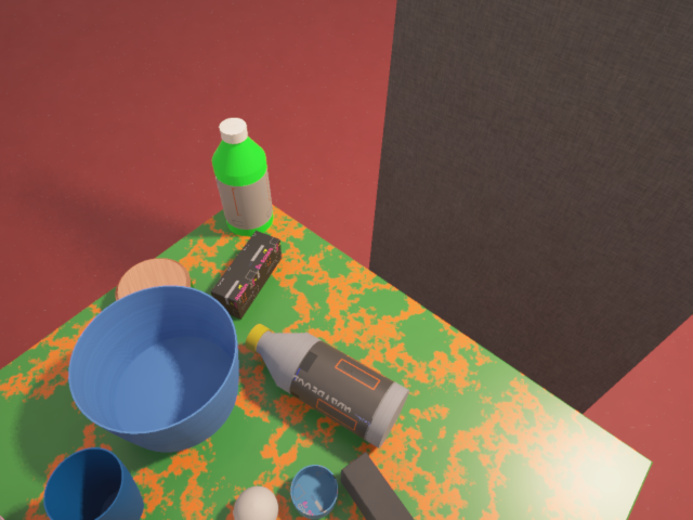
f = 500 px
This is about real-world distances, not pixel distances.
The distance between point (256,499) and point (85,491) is 152 millimeters.
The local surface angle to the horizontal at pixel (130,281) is 0°.
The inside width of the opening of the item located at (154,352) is 149 millimeters.
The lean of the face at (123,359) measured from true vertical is 9°.
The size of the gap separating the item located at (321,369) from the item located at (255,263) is 40 millimeters.
